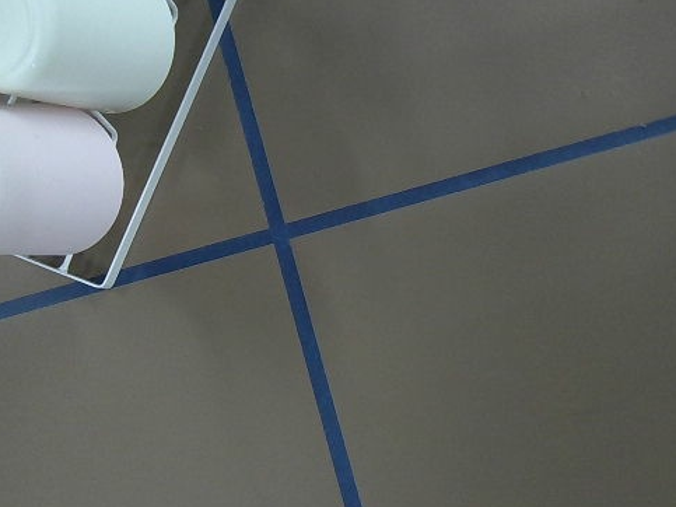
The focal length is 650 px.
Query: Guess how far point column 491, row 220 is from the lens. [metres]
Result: 0.404 m.
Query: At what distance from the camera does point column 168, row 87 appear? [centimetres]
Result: 41.1 cm.
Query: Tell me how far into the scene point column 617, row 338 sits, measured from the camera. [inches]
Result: 15.6 in.
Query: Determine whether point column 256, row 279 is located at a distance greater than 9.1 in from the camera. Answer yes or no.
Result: Yes.
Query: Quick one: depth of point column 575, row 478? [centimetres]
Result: 39.0 cm.
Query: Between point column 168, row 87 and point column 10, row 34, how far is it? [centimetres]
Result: 15.8 cm.
